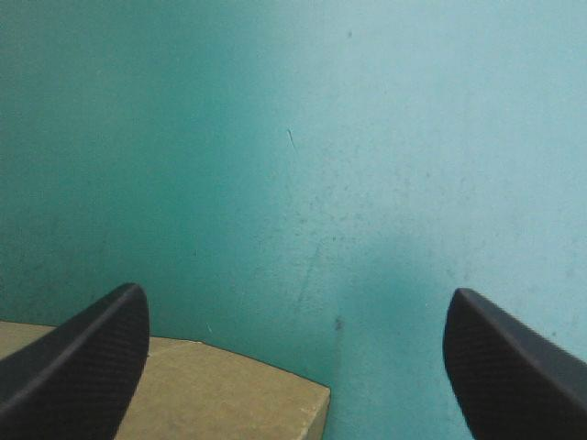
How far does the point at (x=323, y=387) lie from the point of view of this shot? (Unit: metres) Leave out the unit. 0.31
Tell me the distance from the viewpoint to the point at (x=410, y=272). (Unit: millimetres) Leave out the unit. 311
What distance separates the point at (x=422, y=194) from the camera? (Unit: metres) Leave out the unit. 0.32
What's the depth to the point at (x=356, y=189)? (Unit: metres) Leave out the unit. 0.33
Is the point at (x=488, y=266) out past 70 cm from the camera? Nope.
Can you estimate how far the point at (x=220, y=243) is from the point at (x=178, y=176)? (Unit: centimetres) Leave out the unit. 6
